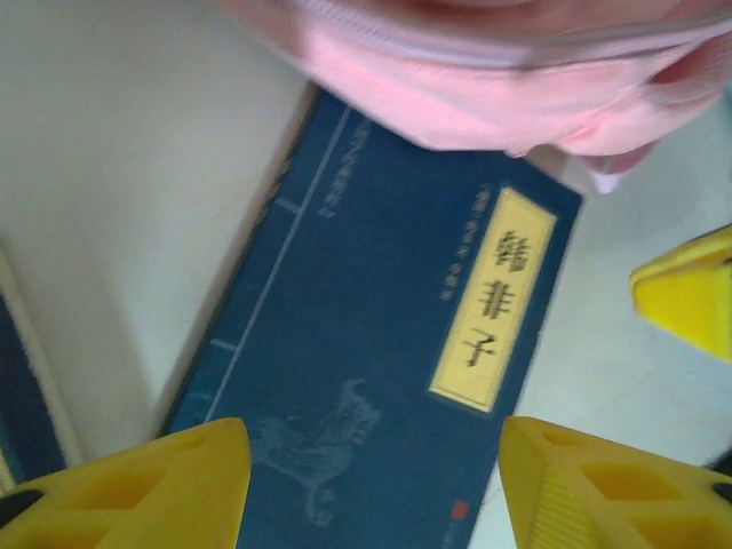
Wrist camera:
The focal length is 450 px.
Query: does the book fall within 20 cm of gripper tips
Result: yes
